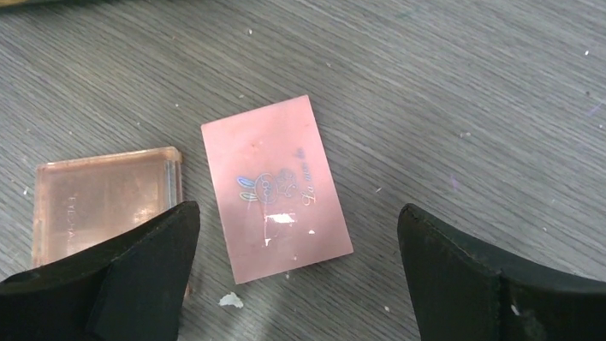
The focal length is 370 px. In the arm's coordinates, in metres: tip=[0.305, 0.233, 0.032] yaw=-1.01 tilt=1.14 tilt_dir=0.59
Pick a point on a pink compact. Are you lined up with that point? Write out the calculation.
Pink compact: at (281, 212)
Going straight down, the gripper lands at: (296, 213)
Error right in the image ≈ -0.007 m
Error up in the image ≈ 0.001 m
Image right, in the arm's axes = (cos(yaw), sin(yaw)) = (cos(-1.01), sin(-1.01)) = (0.532, -0.847)
Image up, in the arm's axes = (-sin(yaw), cos(yaw)) = (0.847, 0.532)
Move = error right × image right + error up × image up = -0.007 × (0.532, -0.847) + 0.001 × (0.847, 0.532) = (-0.003, 0.006) m
New position = tip + move = (0.305, 0.233) + (-0.003, 0.006) = (0.302, 0.239) m
Length of the move = √((-0.003)² + 0.006²) = 0.007 m
Lined up (within 0.02 m)? 0.007 < 0.02, so yes
